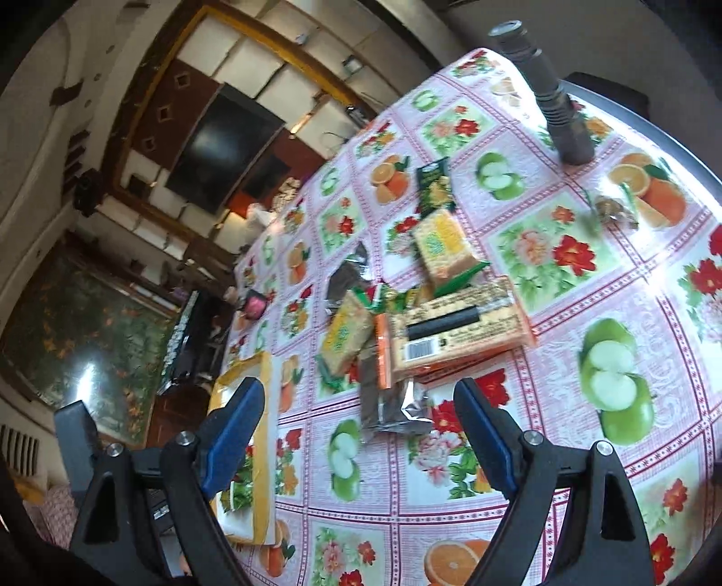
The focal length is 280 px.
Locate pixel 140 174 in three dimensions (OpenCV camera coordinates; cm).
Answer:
(-228.8, -137.3, 202.3)

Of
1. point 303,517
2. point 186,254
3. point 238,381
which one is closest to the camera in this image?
point 303,517

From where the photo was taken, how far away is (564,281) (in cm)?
17.0

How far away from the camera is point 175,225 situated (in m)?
2.513

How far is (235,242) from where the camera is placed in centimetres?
288.7

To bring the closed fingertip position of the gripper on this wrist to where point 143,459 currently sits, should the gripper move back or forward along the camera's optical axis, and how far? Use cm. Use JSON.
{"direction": "back", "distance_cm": 7.2}

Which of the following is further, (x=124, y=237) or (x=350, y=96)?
(x=124, y=237)

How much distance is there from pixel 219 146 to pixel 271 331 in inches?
89.46

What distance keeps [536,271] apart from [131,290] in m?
3.853

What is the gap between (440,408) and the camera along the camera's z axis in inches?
8.10

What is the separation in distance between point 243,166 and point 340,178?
217.6cm

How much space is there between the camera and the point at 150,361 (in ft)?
8.211

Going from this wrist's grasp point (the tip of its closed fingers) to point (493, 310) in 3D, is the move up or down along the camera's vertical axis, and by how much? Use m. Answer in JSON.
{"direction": "up", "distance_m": 0.032}

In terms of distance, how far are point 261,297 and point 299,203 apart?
8.78 inches

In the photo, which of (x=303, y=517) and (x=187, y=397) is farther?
(x=187, y=397)

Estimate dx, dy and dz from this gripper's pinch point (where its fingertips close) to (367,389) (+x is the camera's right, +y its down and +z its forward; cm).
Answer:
(0.8, 4.0, 11.5)

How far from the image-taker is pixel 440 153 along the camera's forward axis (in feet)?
1.069

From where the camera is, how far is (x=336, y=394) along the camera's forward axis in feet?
0.987

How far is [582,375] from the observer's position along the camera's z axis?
13.4cm

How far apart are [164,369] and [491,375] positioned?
2421mm

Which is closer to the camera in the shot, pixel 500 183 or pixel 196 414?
pixel 500 183

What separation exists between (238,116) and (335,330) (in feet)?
7.673

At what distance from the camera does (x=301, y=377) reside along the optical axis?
1.200ft

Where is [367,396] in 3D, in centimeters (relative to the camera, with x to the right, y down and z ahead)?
(0.9, 8.2, 24.0)

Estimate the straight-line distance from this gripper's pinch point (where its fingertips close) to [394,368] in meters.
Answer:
0.085

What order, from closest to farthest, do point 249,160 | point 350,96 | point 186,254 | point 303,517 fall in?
point 303,517 < point 186,254 < point 350,96 < point 249,160

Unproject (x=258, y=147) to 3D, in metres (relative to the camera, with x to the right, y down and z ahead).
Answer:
(-0.849, -1.356, 2.010)
